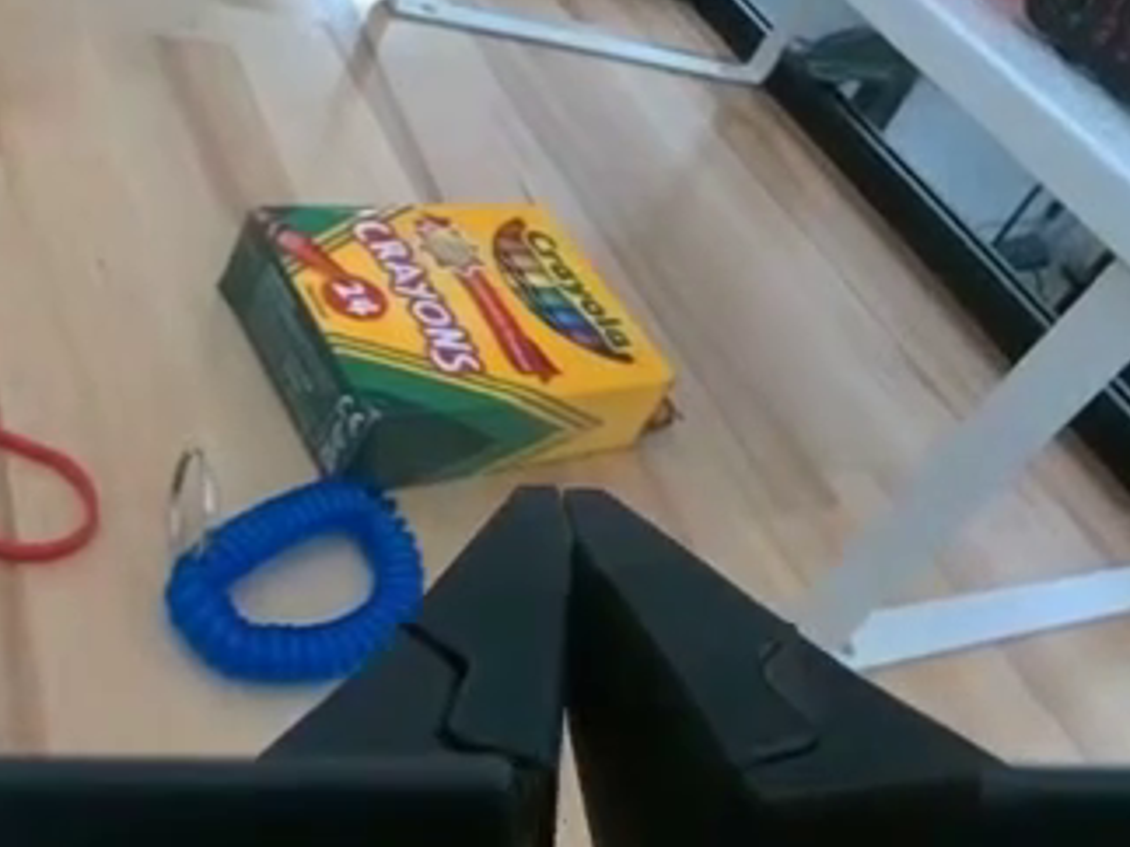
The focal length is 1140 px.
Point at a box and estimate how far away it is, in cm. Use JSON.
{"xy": [460, 358], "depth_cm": 26.9}
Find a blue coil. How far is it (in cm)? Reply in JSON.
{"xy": [257, 649], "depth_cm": 21.4}
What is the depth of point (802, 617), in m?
0.277
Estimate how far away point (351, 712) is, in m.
0.064
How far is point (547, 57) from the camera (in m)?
0.493
